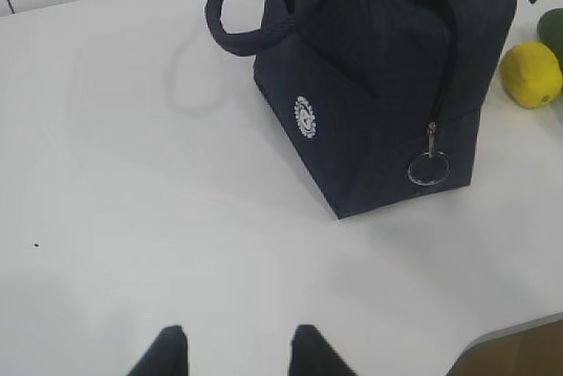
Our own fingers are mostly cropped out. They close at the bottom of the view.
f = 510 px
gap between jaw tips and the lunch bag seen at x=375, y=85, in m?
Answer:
0.267 m
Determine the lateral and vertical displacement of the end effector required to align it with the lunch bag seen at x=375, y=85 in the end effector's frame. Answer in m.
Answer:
right: 0.093 m / up: 0.037 m
